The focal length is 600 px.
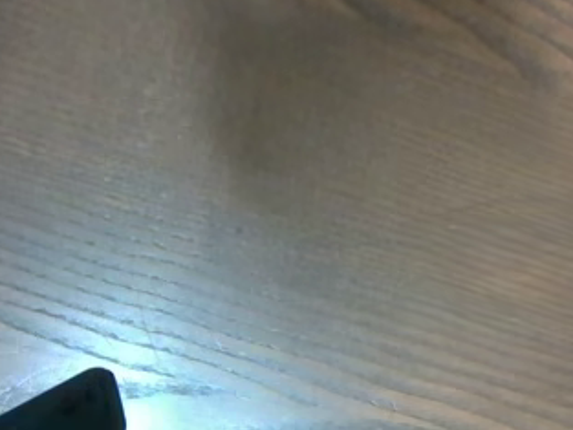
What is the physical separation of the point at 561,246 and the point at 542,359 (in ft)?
0.20

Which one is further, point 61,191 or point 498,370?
point 498,370

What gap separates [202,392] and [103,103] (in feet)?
0.43

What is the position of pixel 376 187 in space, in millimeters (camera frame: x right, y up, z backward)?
(42, 13, -277)

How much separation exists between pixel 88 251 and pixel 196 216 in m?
0.04

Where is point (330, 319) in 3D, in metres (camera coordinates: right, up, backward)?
(0.021, -0.048, -0.278)

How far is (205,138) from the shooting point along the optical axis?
268 millimetres

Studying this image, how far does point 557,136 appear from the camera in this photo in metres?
0.28

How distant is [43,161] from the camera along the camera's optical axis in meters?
0.26

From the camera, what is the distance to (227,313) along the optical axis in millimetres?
273

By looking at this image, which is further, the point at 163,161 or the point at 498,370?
the point at 498,370

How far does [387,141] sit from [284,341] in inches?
4.05

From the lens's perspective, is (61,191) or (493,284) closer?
(61,191)

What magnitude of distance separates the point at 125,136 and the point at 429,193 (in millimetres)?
137

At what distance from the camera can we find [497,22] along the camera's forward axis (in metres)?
0.28

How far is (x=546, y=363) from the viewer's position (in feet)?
0.95

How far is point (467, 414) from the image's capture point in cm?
28.8

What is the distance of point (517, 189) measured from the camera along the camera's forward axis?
28.4 centimetres

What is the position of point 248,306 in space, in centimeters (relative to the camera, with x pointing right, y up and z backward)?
(-1.6, -4.0, -27.4)

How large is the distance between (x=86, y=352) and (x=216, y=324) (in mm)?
52

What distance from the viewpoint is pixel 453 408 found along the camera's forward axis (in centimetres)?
28.7
